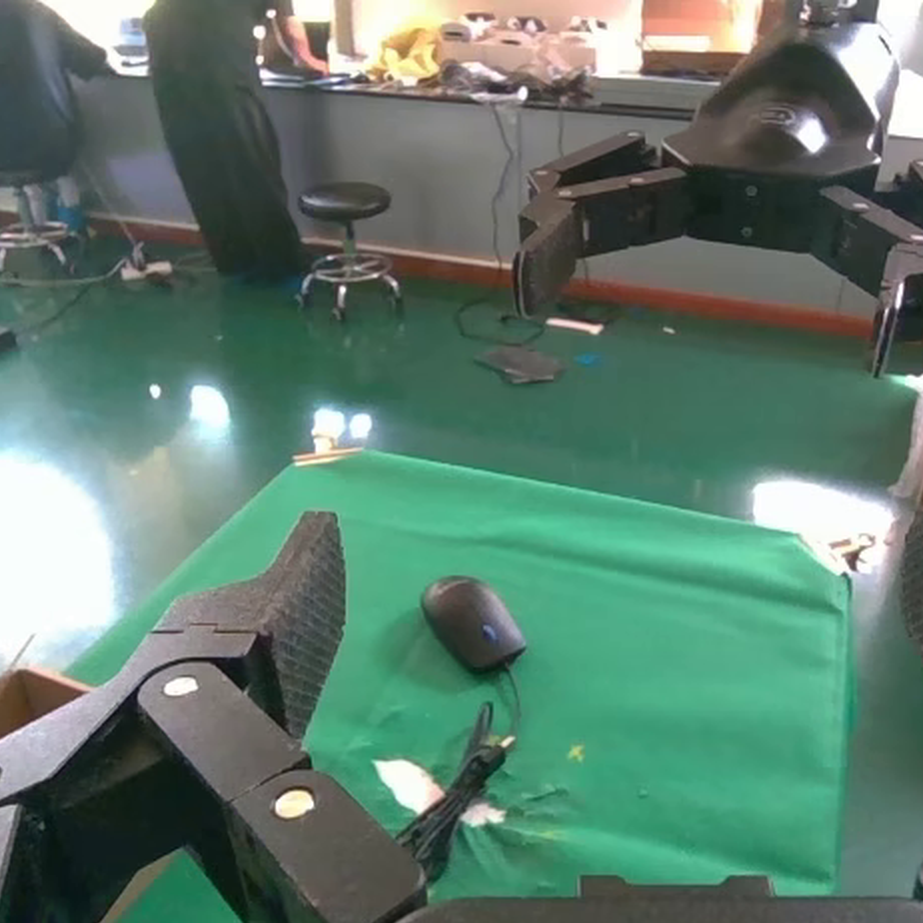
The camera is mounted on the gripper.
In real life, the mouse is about 9.4 centimetres long.
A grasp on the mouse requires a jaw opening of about 5.9 centimetres.
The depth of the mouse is 69.5 centimetres.
